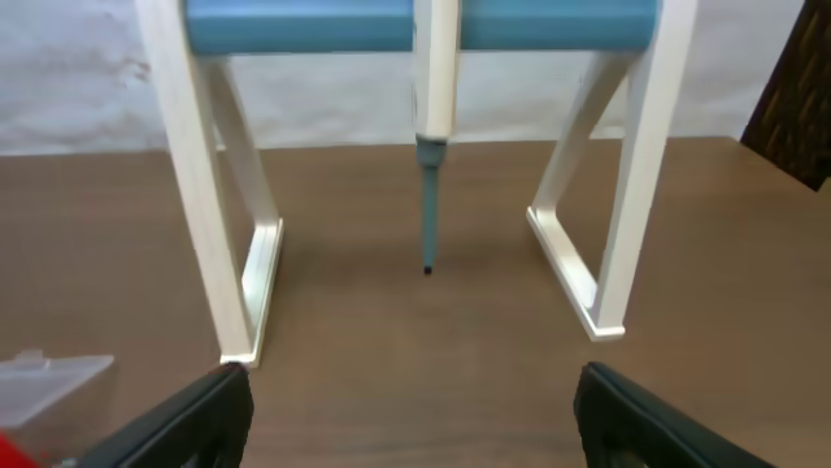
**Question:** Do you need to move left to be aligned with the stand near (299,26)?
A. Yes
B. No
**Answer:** A

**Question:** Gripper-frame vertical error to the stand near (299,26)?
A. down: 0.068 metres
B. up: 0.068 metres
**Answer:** B

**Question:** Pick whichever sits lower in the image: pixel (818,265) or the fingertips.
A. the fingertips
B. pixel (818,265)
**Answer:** A

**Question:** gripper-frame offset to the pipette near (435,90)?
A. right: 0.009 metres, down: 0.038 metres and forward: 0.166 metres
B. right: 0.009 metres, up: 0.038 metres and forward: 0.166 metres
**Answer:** B

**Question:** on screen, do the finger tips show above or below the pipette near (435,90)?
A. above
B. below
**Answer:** B

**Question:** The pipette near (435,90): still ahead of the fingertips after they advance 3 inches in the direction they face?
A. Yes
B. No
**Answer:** A

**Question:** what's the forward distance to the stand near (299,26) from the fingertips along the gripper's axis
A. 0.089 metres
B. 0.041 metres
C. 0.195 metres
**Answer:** C

